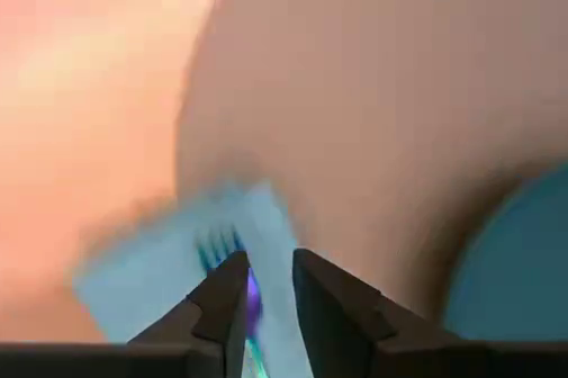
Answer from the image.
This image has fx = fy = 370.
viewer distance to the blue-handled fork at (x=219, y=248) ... 19.1cm
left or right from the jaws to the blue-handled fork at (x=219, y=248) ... left
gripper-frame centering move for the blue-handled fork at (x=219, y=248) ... left: 1.9cm; down: 3.2cm
